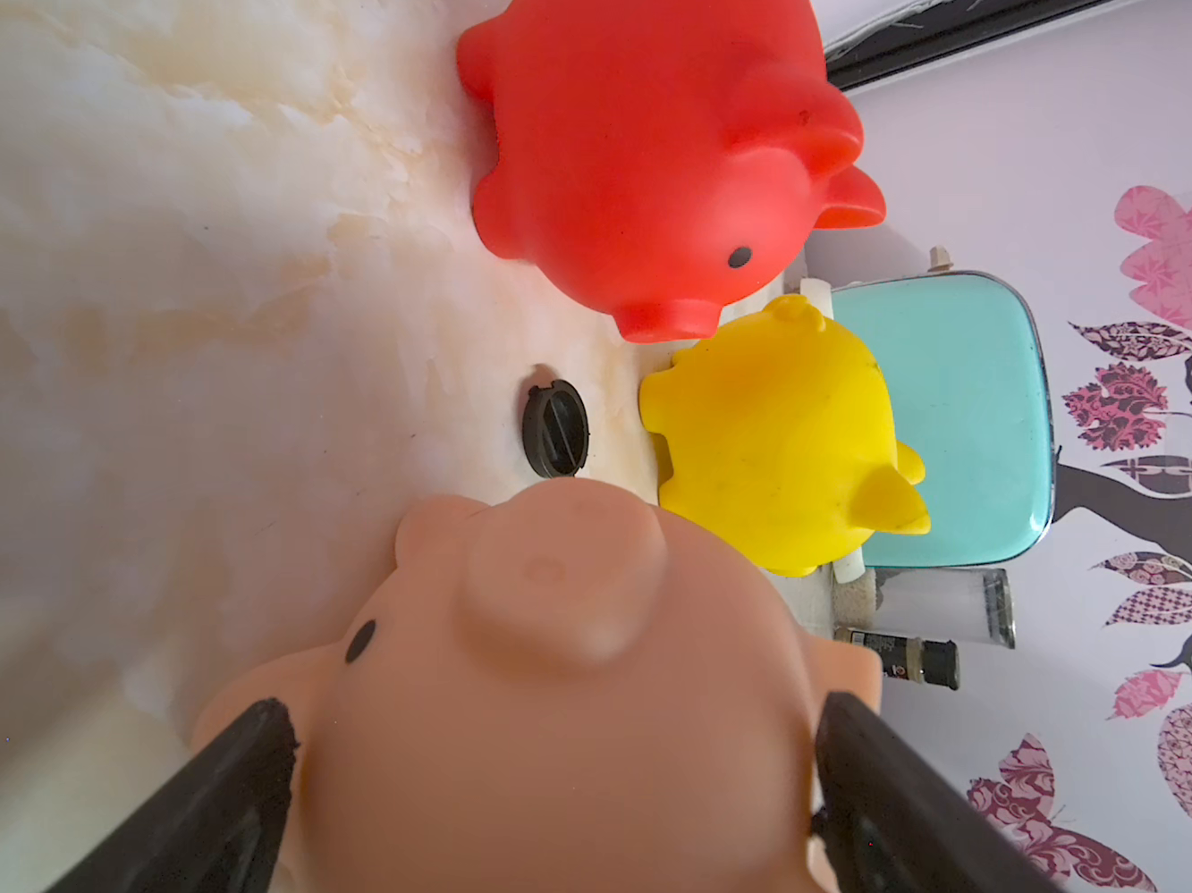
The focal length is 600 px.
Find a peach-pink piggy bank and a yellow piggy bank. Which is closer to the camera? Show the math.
Peach-pink piggy bank: at (559, 709), depth: about 8.2 cm
Yellow piggy bank: at (798, 474), depth: about 25.2 cm
Depths: 8.2 < 25.2
Closer: peach-pink piggy bank
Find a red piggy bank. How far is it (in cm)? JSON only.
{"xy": [678, 131], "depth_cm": 15.3}
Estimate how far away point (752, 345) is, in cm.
26.9
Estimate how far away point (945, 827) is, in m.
0.07
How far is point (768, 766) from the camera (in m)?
0.08
